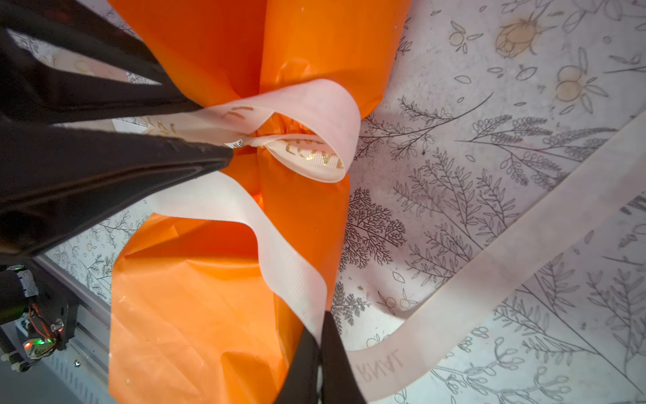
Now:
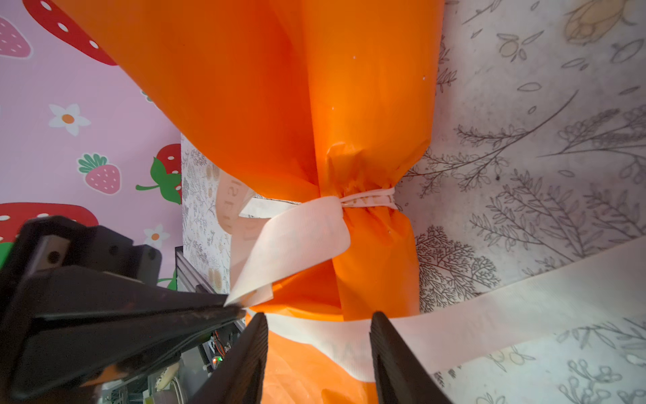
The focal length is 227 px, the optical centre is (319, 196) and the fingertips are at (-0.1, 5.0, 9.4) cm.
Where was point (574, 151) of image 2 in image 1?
[479, 142]
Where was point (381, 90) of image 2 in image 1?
[360, 17]
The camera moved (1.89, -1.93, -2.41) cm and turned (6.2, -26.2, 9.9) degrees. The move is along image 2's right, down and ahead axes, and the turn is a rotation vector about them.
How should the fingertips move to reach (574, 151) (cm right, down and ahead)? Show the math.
Match in image 1: (479, 142)
Lens distortion: small
Without the rotation = (479, 142) rotated by (-6.2, 26.2, -9.9) degrees = (696, 86)
Parallax in x = 696 - 574 = 122 px
Pixels from centre = 696 - 319 = 377 px
Depth = (focal length × move right - pixels from centre × move ahead) / parallax = (227 × 1.89 - 377 × (-2.41)) / 122 = (429.03 - (-908.57)) / 122 = 1337.6 / 122 = 11.0 cm
Right of the camera ≈ 12.5 cm
Down from the camera ≈ -2.0 cm
Offset = (right, down, depth) - fingertips = (12.5, -2.0, 11.0) - (-0.1, 5.0, 9.4) = (12.6, -7.0, 1.6) cm
Between the fingers? no
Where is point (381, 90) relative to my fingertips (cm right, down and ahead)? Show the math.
Match in image 1: (360, 17)
Lens distortion: small
Without the rotation = (360, 17) rotated by (-6.2, 26.2, -9.9) degrees = (440, 14)
Parallax in y = 14 - 90 = -76 px
Pixels from centre = 14 - 196 = -182 px
Depth = (focal length × move down - pixels from centre × move ahead) / parallax = (227 × (-1.93) - (-182) × (-2.41)) / (-76) = (-438.11 - 438.62) / (-76) = -876.73 / (-76) = 11.5 cm
Right of the camera ≈ 3.2 cm
Down from the camera ≈ -5.0 cm
Offset = (right, down, depth) - fingertips = (3.2, -5.0, 11.5) - (-0.1, 5.0, 9.4) = (3.3, -10.0, 2.1) cm
Between the fingers? no
